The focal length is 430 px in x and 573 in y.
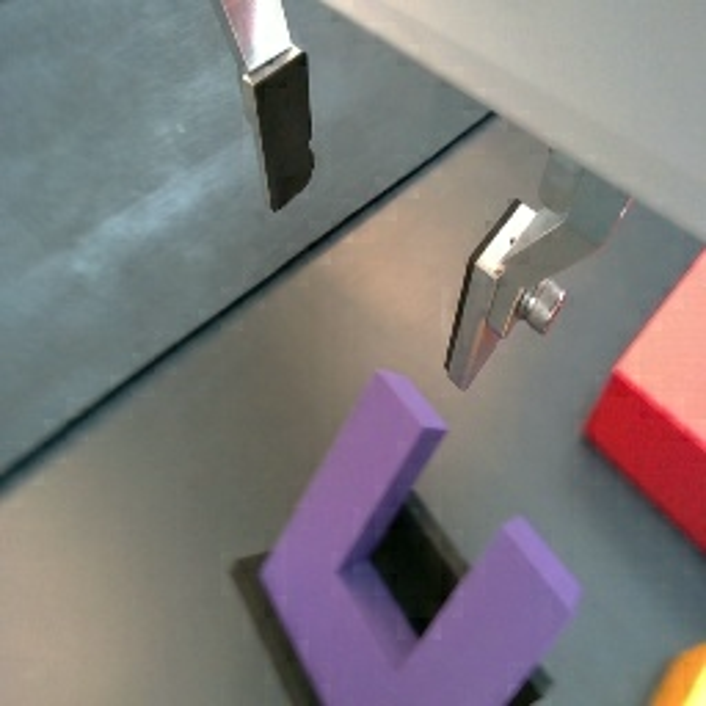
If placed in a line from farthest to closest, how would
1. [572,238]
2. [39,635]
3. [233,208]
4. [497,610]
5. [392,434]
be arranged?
[233,208], [39,635], [392,434], [497,610], [572,238]

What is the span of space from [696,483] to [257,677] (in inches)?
9.33

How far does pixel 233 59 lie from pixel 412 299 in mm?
198

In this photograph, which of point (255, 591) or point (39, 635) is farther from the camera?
point (39, 635)

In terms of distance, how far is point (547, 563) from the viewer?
0.516ft

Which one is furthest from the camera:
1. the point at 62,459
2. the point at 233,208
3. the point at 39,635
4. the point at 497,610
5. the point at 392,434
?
the point at 233,208

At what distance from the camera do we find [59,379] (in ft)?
0.940

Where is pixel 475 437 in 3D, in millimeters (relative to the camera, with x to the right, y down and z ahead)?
(84, 41, 275)

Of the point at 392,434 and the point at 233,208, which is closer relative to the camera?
the point at 392,434

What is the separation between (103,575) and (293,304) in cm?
18.3

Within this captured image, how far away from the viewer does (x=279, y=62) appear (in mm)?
138

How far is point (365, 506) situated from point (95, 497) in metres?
0.189

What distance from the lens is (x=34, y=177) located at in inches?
11.17

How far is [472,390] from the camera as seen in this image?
0.958 ft

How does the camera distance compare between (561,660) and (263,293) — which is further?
(263,293)

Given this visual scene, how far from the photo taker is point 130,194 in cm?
30.6

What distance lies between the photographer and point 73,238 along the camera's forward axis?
29.2 centimetres

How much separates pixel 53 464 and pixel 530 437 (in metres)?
0.312

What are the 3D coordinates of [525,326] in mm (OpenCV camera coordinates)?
(132, -14, 314)

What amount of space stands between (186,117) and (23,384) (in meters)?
0.179

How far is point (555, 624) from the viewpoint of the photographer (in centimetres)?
14.2

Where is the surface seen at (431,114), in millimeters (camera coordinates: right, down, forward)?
(82, -169, 406)

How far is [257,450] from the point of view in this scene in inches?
11.00
